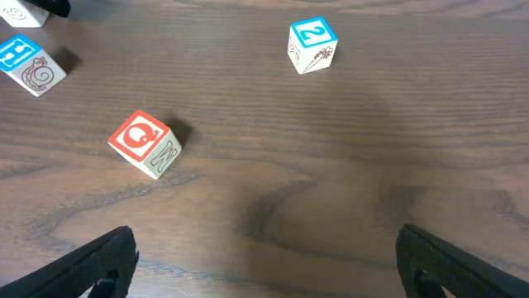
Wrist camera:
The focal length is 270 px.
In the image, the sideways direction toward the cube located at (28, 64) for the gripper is left.
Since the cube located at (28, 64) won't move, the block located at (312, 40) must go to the left in the image to meet it.
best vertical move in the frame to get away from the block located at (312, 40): down
